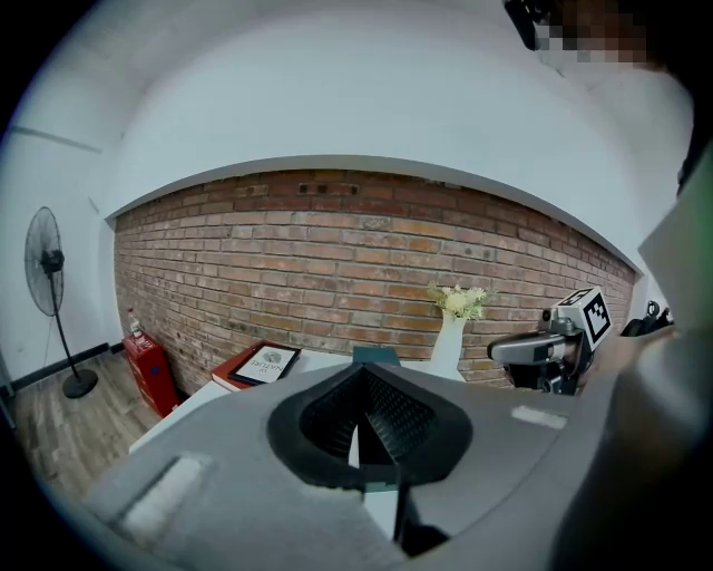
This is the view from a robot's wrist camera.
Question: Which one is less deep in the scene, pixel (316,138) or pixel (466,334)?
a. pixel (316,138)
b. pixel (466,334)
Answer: a. pixel (316,138)

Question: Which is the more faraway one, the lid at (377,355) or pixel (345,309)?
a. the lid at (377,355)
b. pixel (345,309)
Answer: b. pixel (345,309)

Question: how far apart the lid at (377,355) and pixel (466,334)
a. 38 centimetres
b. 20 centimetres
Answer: a. 38 centimetres

